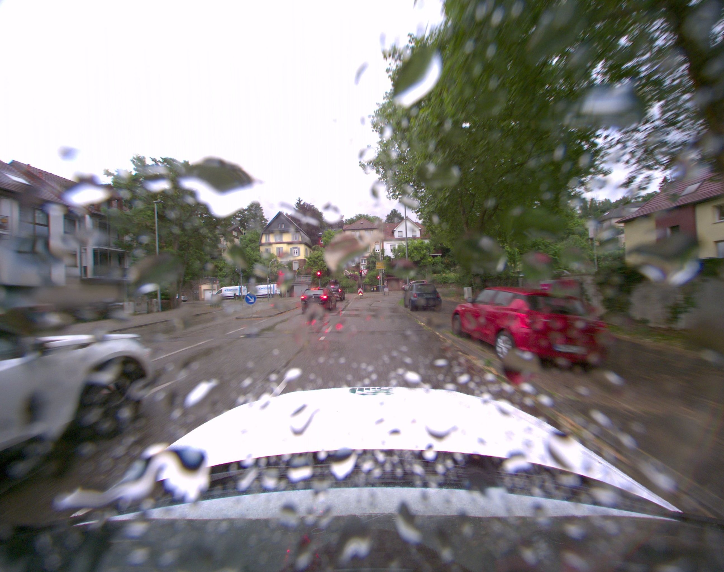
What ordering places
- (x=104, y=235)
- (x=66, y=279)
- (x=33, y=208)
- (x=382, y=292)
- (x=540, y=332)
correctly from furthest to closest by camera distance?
(x=382, y=292)
(x=104, y=235)
(x=66, y=279)
(x=33, y=208)
(x=540, y=332)

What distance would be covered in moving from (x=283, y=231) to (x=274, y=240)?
9.44 feet

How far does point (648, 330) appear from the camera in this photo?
8.29 metres

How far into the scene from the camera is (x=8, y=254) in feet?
59.1

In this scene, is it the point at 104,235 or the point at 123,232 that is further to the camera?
the point at 104,235

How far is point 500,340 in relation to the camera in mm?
4628

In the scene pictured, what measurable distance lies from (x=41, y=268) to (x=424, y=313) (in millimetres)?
27637

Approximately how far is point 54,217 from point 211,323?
19.6 m

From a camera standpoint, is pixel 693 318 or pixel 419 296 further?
pixel 419 296

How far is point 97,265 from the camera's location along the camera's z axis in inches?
990

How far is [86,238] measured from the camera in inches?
936

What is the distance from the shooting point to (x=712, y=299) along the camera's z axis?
292 inches

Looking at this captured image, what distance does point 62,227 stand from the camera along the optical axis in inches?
834

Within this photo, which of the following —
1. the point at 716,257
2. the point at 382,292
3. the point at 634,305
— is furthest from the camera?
the point at 382,292

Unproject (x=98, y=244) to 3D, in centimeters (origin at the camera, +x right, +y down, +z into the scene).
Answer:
(-2317, -337, 2340)

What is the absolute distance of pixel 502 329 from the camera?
4.83 meters

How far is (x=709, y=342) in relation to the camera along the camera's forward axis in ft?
20.5

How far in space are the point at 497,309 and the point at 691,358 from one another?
14.4ft

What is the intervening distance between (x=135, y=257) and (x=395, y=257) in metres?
42.2

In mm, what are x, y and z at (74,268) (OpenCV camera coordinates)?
(-24661, -1346, 22827)

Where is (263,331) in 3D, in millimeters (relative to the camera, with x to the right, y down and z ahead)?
(-5297, 2353, 13868)

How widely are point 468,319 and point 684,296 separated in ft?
23.3

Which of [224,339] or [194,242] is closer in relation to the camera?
[224,339]
